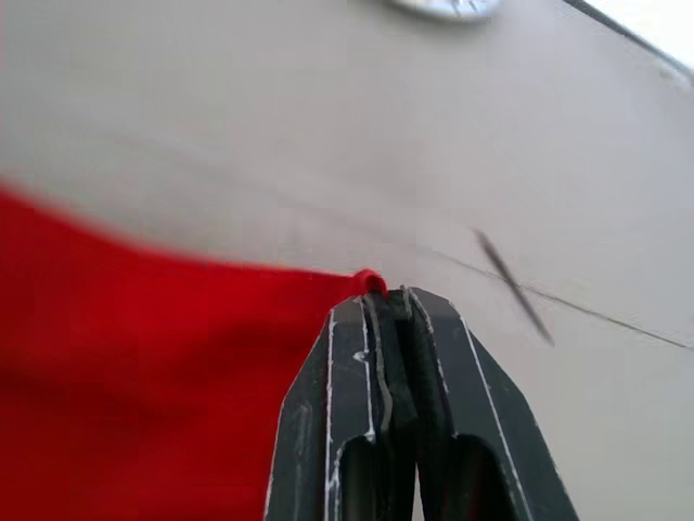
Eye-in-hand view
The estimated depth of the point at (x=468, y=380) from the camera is six centimetres.
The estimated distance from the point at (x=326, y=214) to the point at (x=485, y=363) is thirteen centimetres.
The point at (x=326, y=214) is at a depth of nineteen centimetres.
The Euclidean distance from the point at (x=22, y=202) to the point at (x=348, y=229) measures twelve centimetres.
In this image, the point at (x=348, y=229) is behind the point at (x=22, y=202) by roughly five centimetres.
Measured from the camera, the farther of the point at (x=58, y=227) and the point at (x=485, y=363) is the point at (x=58, y=227).
